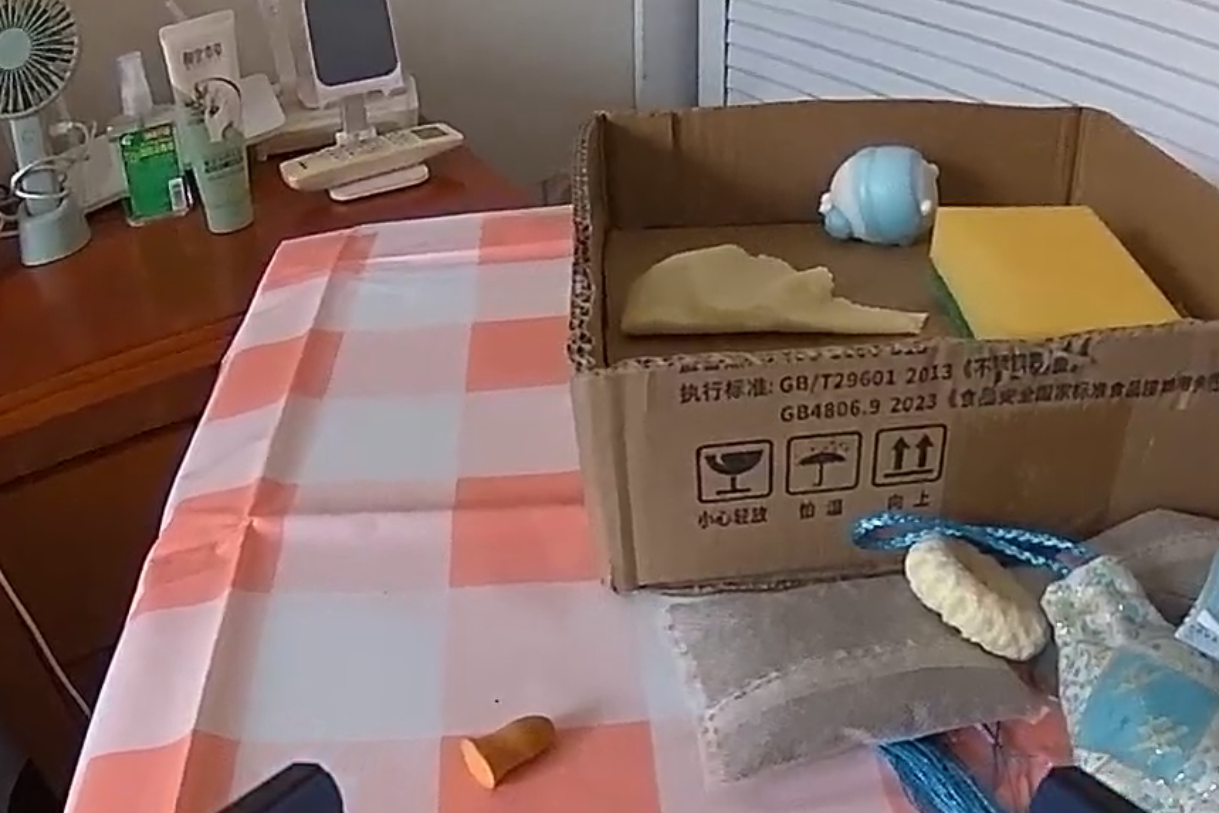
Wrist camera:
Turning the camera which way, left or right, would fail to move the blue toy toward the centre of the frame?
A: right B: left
B

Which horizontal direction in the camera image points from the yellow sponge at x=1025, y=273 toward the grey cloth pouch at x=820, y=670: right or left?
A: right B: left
B

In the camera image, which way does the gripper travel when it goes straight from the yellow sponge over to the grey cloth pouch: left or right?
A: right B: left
B

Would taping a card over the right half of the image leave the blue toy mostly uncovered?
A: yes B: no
B

